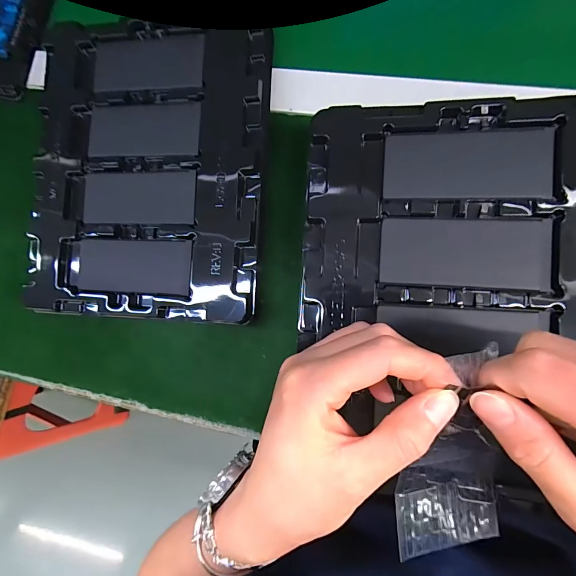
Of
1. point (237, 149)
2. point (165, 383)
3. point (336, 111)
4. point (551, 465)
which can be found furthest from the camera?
point (165, 383)

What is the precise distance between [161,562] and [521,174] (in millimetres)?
391

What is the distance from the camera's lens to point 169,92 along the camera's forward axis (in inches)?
12.31

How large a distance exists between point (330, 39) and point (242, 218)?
300 millimetres

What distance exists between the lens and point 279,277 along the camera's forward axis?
1.052 ft

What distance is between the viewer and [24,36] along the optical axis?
1.178ft

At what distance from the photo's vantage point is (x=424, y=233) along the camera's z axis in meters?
0.25

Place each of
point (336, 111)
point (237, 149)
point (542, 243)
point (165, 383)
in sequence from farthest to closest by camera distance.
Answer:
point (165, 383) > point (237, 149) > point (336, 111) > point (542, 243)

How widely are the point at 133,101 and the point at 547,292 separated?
36.7 centimetres

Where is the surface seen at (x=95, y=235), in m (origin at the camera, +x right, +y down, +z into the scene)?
(-0.176, -0.048, 0.316)

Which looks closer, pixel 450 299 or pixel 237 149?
pixel 450 299

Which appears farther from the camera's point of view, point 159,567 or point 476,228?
point 159,567

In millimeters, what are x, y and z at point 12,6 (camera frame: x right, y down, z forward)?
(-290, -296, 365)

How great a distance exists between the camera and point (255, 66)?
0.30 meters

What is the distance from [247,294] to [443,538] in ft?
0.67

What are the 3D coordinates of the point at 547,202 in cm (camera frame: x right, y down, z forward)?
(17.1, -5.7, 22.9)

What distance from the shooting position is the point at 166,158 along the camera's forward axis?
311 mm

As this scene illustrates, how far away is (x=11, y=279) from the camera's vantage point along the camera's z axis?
0.36m

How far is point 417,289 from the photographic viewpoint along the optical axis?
245 mm

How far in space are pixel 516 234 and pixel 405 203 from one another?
7.6 cm

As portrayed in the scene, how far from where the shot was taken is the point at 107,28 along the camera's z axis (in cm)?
32.3

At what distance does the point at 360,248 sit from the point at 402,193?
50mm

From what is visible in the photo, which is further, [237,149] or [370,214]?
[237,149]
